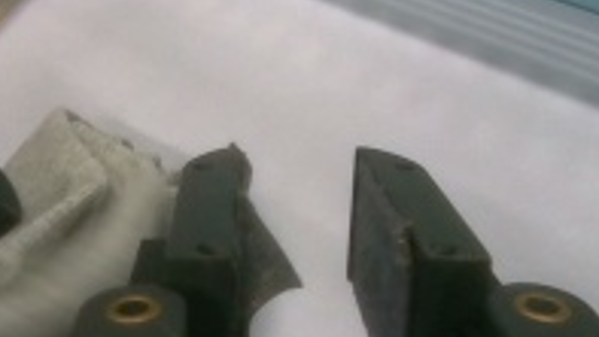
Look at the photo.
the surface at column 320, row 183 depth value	188 mm
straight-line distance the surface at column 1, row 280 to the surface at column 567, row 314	108 mm
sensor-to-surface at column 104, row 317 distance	66 mm
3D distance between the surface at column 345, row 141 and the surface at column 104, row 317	135 mm
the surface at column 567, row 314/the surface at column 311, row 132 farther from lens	The surface at column 311, row 132
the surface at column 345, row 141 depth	195 mm
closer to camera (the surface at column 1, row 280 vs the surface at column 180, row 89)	The surface at column 1, row 280
